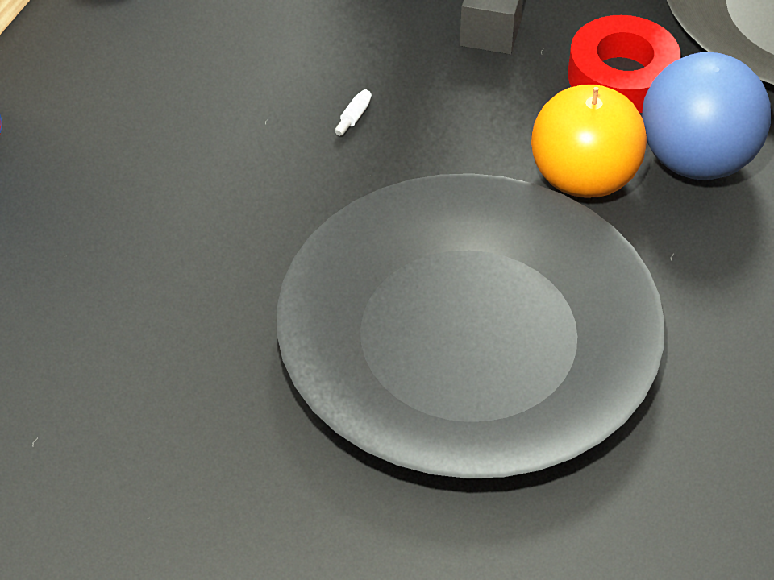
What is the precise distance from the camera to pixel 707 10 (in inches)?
36.54

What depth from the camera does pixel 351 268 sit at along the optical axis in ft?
2.638

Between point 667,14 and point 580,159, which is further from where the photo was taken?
point 667,14

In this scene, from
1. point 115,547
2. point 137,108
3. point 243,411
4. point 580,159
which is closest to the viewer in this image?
point 115,547

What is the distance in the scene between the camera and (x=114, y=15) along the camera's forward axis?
0.941 m

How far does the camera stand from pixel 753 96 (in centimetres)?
81.4

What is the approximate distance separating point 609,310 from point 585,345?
0.88 inches

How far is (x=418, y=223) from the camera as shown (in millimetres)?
823

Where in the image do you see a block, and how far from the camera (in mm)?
(490, 24), 906 mm

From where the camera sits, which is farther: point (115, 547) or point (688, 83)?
point (688, 83)

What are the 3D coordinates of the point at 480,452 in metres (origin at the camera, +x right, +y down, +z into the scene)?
(0.043, 0.074, 0.731)

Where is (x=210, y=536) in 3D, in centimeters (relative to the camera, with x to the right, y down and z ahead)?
(-7.9, 11.1, 71.8)

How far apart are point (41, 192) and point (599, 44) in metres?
0.320

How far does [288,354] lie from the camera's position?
0.760m

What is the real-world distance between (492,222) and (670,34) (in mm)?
172

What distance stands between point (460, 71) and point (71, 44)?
0.226 meters

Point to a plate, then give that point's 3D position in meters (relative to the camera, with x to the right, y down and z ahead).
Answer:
(470,325), at (0.041, 0.018, 0.789)

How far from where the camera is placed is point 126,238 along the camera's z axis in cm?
83.1

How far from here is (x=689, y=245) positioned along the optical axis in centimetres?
82.8
